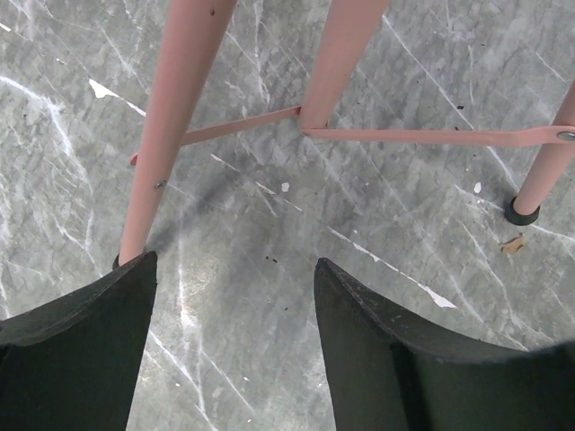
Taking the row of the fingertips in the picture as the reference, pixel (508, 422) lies below it.
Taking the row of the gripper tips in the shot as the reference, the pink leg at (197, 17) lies above it.
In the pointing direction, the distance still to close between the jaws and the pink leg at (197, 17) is 0.5 inches.
